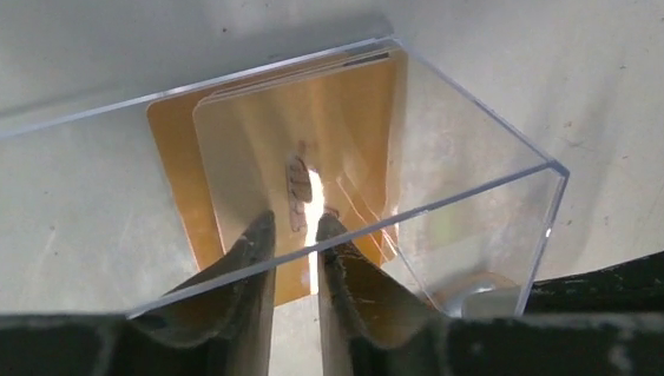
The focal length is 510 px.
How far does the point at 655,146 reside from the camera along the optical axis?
22.8cm

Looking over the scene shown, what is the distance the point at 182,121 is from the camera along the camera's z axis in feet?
0.42

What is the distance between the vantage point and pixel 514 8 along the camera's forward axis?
149 mm

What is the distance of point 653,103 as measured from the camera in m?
0.21

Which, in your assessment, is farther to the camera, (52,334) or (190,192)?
(190,192)

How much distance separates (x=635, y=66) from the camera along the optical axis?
0.19 m

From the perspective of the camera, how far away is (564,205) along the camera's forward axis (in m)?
0.23

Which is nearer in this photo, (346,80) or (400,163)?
(346,80)

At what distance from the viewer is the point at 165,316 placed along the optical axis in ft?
0.24

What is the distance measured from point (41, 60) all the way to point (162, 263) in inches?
2.92

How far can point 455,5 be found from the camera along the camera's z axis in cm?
14.0

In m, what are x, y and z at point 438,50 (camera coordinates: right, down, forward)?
(0.030, -0.040, 0.147)

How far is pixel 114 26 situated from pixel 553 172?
0.570 feet

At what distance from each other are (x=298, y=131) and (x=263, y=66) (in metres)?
0.02

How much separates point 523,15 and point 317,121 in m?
0.07

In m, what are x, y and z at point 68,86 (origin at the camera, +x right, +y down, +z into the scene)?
(-0.061, -0.023, 0.111)

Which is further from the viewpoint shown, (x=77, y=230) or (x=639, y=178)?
(x=639, y=178)

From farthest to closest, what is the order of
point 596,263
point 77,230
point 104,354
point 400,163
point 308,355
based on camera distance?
point 596,263 → point 308,355 → point 400,163 → point 77,230 → point 104,354

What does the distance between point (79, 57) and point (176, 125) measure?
0.094ft

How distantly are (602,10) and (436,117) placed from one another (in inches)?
2.44

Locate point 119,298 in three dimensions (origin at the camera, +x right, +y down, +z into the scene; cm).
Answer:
(-6.8, 3.6, 16.1)

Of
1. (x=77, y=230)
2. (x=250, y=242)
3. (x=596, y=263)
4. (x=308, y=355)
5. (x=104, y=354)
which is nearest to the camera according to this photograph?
(x=104, y=354)

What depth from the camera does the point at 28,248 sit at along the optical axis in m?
0.14
